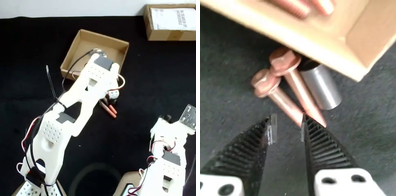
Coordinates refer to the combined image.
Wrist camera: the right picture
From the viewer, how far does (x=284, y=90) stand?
0.131 metres

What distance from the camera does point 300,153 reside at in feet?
0.512

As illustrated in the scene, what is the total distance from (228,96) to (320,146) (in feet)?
0.248

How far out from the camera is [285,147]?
152 millimetres

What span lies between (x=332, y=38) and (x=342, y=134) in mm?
71

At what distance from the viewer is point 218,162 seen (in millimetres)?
85

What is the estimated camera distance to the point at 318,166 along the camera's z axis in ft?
0.276

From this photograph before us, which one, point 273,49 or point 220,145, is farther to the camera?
point 220,145

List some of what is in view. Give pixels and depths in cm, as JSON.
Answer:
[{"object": "grey sleeve", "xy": [321, 87], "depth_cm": 11.3}]

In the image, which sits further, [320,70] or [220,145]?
[220,145]

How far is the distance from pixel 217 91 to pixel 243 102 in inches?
0.78

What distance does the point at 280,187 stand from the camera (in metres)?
0.178

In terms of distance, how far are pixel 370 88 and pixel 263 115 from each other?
77 mm

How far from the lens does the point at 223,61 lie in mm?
119

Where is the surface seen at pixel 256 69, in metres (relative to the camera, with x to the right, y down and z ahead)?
(-0.028, -0.019, 0.122)

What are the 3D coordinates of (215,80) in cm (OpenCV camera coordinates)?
(-5.7, -1.2, 12.6)

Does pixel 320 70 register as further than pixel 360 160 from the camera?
No

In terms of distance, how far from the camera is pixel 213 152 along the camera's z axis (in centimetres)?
16.3
